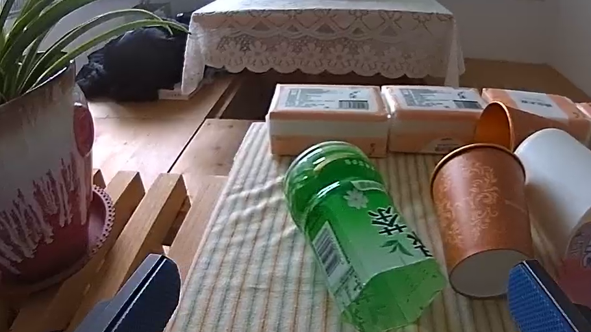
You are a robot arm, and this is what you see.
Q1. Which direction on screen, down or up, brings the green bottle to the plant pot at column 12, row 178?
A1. up

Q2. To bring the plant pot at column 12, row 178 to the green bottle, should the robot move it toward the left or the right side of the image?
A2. right

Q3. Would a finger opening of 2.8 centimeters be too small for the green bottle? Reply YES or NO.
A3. YES

